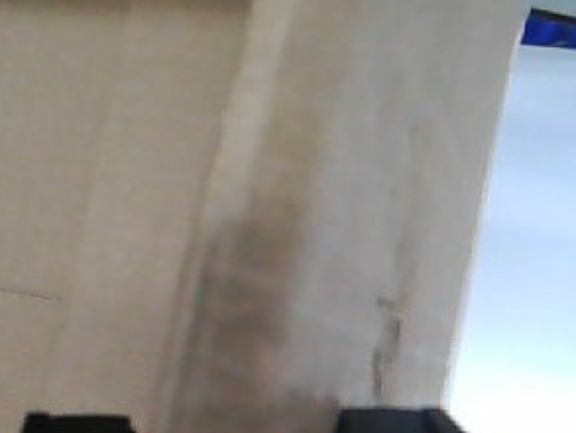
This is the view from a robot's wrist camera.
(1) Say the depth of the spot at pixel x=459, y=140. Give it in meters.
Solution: It's roughly 0.181 metres from the lens.
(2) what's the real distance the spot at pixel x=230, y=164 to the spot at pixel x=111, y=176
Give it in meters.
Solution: Somewhere around 0.275 metres.
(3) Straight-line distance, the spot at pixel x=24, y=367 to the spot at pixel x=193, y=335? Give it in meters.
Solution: Looks like 0.291 metres.
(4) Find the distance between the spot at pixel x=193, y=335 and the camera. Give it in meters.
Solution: It's roughly 0.082 metres from the lens.
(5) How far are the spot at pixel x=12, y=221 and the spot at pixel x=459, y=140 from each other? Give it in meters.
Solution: Roughly 0.232 metres in a straight line.
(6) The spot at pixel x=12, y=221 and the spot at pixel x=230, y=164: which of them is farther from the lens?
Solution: The spot at pixel x=12, y=221, I'd say.
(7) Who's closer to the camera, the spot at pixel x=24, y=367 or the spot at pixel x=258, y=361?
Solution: It's the spot at pixel x=258, y=361.
